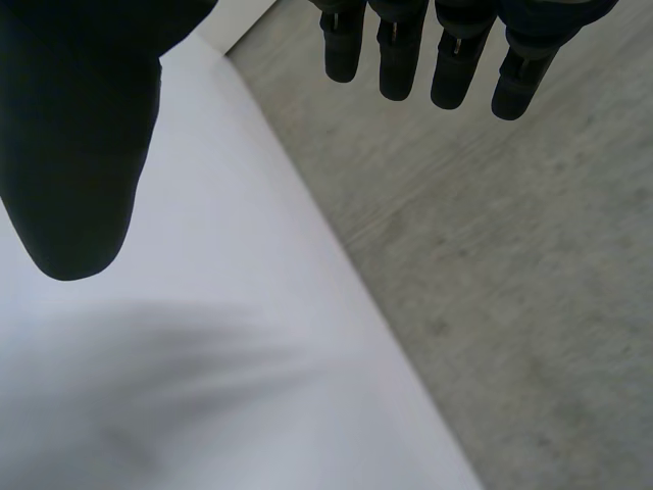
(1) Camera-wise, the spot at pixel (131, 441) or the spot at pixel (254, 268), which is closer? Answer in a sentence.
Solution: When the spot at pixel (131, 441) and the spot at pixel (254, 268) are compared by distance to the camera, the closer is the spot at pixel (131, 441).
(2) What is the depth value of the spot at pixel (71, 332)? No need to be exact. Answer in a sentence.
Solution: In camera coordinates, the spot at pixel (71, 332) has a depth of 21 cm.
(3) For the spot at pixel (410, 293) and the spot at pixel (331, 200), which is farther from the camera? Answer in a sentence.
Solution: Of the spot at pixel (410, 293) and the spot at pixel (331, 200), the one sitting further away is the spot at pixel (331, 200).
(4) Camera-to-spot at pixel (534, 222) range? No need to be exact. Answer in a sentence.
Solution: From where the picture was taken, the spot at pixel (534, 222) is about 59 cm away.
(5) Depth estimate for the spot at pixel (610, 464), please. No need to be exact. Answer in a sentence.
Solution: The z-distance from the camera to the spot at pixel (610, 464) is 51 cm.
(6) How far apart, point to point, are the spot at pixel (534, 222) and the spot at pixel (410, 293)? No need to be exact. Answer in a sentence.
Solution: Going straight from the spot at pixel (534, 222) to the spot at pixel (410, 293) covers 22 cm.
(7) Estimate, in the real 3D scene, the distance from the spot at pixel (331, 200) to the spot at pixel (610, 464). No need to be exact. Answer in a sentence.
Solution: The distance from the spot at pixel (331, 200) to the spot at pixel (610, 464) is 57 cm.
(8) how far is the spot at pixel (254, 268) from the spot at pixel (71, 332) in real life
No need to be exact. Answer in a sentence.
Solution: The spot at pixel (71, 332) and the spot at pixel (254, 268) are 21 cm apart.
